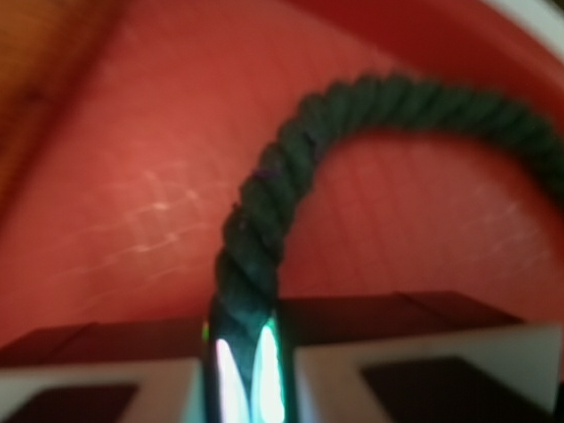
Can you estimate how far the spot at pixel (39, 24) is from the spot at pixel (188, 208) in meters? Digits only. 0.051
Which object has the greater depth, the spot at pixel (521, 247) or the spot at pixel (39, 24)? spot at pixel (521, 247)
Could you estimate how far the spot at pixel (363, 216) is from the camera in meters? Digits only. 0.090
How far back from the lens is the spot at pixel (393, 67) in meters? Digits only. 0.094
